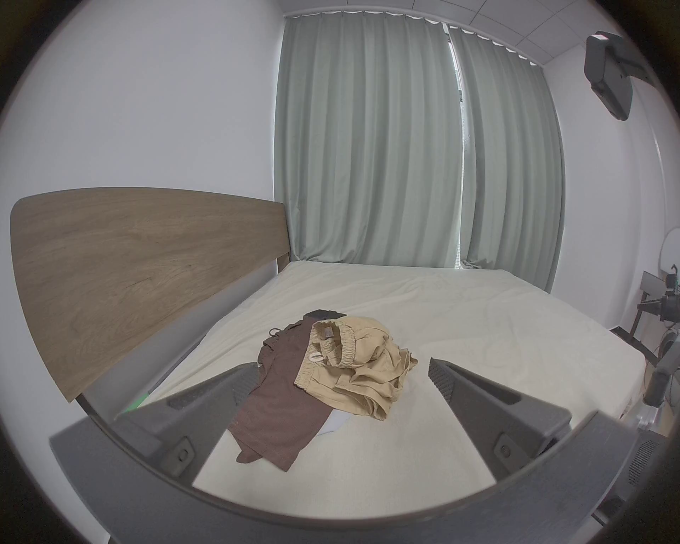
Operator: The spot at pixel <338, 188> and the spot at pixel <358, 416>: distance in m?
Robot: Around 1.382 meters.
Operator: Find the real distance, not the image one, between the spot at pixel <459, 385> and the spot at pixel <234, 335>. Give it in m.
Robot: Around 0.631 meters.
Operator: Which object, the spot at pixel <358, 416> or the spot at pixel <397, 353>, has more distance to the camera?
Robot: The spot at pixel <397, 353>.
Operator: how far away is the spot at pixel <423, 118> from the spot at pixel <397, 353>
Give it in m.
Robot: Around 1.666 meters.
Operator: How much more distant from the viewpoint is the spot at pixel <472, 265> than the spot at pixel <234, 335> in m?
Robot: Around 0.879 meters.
